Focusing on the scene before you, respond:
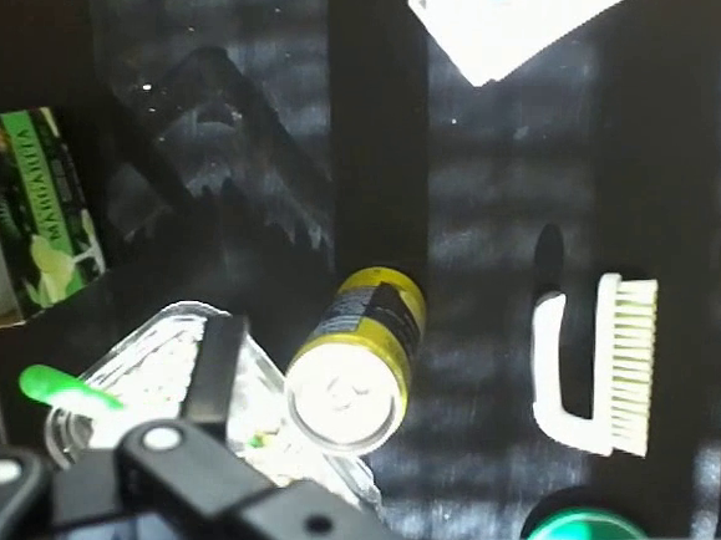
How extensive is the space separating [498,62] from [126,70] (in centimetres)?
22.4

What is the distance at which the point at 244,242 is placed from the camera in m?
0.565

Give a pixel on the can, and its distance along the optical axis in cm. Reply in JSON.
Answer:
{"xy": [385, 309], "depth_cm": 47.1}

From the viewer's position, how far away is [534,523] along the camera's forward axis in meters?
0.580

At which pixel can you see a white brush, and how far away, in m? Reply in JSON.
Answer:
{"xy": [628, 367], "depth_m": 0.507}

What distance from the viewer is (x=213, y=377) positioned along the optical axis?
0.436ft

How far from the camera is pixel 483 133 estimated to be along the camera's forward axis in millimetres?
525

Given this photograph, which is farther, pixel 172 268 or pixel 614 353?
pixel 172 268

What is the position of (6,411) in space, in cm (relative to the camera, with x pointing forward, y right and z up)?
(62.2, -24.3, -9.7)

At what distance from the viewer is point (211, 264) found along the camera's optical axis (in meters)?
0.573

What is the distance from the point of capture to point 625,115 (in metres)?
0.510

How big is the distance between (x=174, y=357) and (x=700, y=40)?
349 millimetres

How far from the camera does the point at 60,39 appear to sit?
0.552 metres

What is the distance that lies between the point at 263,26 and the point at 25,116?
0.148 meters

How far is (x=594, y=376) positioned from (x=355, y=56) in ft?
0.770

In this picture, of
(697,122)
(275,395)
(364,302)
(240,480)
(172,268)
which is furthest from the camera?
(172,268)

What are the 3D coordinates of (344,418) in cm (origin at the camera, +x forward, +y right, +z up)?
(42.7, -0.8, -6.9)

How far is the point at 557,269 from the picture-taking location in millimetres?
538

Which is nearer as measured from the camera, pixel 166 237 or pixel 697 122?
pixel 697 122
